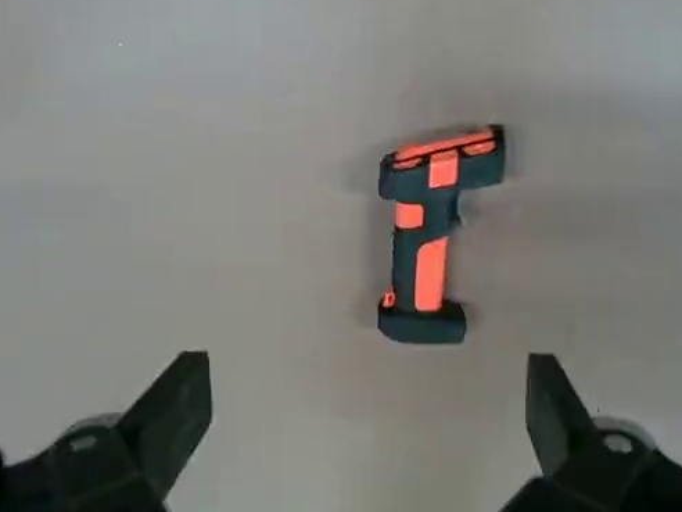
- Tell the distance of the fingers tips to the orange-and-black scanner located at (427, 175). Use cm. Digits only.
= 26.6
